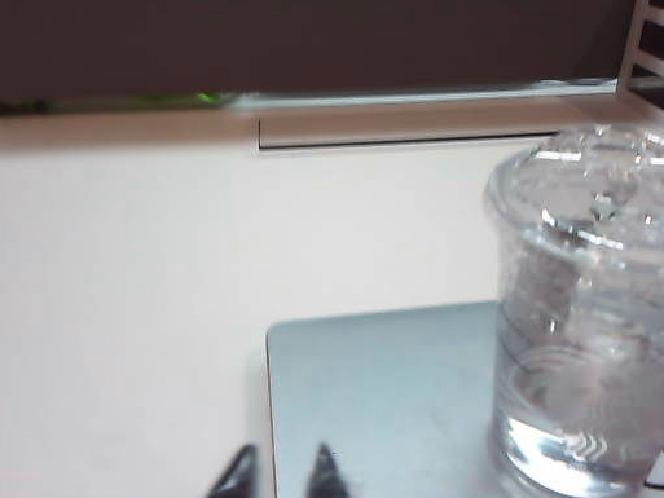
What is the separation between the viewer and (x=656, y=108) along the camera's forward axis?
656 mm

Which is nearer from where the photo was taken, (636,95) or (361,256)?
(361,256)

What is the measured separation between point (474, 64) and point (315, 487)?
59.6 centimetres

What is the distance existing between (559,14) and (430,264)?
0.435 metres

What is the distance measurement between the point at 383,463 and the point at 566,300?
115 millimetres

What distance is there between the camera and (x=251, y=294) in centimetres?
39.6

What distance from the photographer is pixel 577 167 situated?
0.689ft

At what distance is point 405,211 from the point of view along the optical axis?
49.3cm

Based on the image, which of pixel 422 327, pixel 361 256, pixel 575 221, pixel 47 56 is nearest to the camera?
pixel 575 221

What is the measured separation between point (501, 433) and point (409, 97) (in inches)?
22.21

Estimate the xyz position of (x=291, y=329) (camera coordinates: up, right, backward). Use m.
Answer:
(-0.045, -0.023, -0.332)

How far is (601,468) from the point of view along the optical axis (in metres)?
0.224

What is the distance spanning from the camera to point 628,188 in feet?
0.646

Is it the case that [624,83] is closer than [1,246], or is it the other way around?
[1,246]

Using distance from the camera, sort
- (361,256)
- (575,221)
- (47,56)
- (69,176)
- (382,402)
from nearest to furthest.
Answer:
(575,221), (382,402), (361,256), (69,176), (47,56)

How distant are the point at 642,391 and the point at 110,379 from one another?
264 mm

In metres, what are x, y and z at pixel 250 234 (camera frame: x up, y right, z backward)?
(0.011, -0.064, -0.462)

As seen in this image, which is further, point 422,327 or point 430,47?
point 430,47

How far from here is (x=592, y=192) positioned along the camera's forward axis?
0.642 feet

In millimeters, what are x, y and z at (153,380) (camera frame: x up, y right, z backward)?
(-73, -98, -329)

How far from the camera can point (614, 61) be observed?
28.15 inches

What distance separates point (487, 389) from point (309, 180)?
0.994 ft

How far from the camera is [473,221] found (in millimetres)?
476
